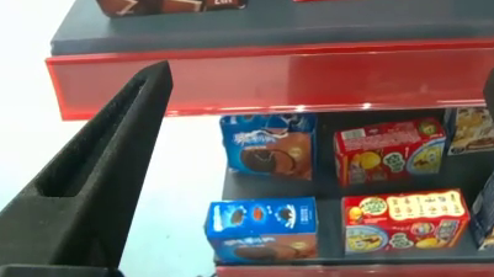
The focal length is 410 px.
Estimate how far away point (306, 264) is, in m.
0.510
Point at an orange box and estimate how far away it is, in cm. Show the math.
Location: (412, 219)
Edge pixels: (343, 225), (469, 216)
Size in pixels = √((469 - 343)² + (225 - 216)²) = 126 px
Physical size ≈ 14.4 cm
Depth = focal length × physical size / size in pixels = 410 × 14.4 / 126 = 46.9 cm
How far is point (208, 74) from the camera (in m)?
0.227
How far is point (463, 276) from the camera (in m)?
0.513
